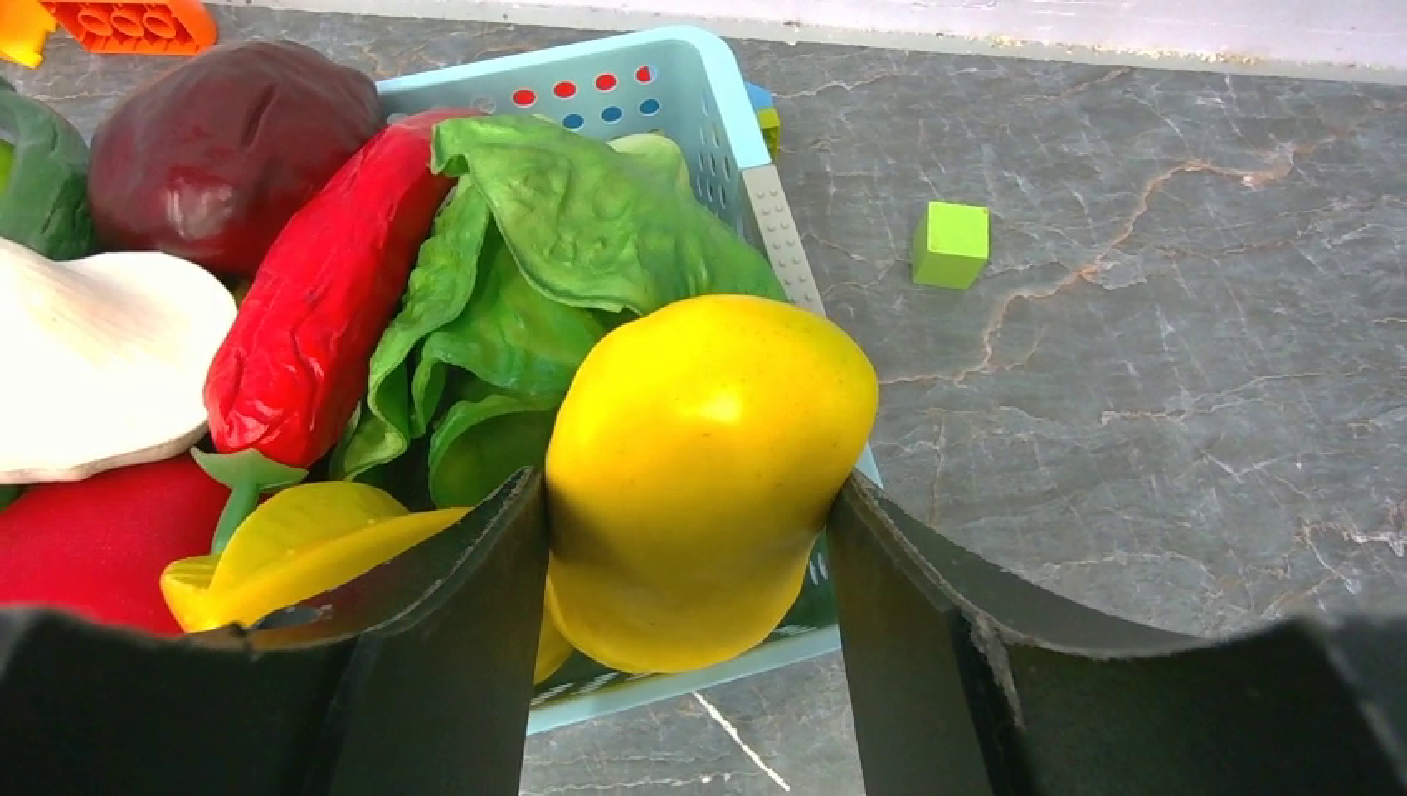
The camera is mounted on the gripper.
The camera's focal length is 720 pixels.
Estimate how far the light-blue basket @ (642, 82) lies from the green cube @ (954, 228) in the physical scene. Close to 0.135 m.
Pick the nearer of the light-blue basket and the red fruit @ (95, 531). It looks like the red fruit is nearer.
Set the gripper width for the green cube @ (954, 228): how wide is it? Something like 0.029 m.
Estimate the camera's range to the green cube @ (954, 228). Looks like 0.288 m.
